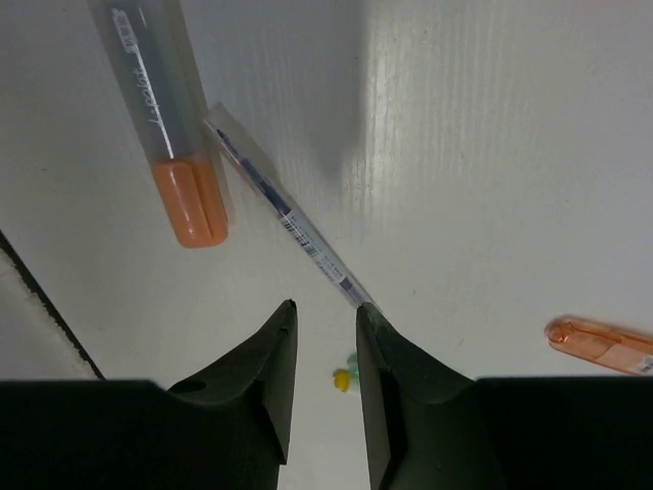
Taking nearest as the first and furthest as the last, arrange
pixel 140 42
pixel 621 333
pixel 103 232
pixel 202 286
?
pixel 140 42
pixel 103 232
pixel 202 286
pixel 621 333

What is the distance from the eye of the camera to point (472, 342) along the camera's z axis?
0.833 feet

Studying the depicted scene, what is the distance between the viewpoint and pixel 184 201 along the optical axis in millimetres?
164

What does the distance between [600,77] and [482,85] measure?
0.155 feet

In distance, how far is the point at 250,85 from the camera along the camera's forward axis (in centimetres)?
15.3

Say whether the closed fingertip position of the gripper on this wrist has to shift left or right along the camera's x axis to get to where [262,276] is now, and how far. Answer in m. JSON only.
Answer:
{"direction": "left", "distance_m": 0.035}

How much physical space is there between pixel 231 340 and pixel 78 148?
131 mm

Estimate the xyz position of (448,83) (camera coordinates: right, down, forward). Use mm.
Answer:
(45, -65, 156)

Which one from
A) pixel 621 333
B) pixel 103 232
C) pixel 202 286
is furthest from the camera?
pixel 621 333

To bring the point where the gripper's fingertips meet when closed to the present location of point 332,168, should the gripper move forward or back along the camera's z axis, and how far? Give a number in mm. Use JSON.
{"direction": "forward", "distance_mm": 27}

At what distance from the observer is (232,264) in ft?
0.677

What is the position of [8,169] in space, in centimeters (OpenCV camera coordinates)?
(-13.8, -3.4, 16.8)

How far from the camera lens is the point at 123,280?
20.9cm

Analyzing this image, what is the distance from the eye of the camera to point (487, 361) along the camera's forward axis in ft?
0.879

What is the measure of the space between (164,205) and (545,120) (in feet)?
0.536

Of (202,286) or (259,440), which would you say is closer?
(259,440)

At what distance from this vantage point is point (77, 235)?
7.49 inches

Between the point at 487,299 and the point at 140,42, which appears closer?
the point at 140,42

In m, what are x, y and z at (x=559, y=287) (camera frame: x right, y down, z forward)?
(0.129, 0.021, 0.228)

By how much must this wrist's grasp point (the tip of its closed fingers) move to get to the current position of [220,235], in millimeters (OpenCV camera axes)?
(-48, -28, 33)

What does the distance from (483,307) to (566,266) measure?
0.050 metres

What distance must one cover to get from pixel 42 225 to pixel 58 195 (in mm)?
21

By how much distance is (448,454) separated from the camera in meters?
0.047

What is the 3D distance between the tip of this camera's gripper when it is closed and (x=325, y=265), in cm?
5.8

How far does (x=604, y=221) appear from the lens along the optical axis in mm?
201

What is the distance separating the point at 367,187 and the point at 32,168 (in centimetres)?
14.5

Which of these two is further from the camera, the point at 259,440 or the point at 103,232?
the point at 103,232
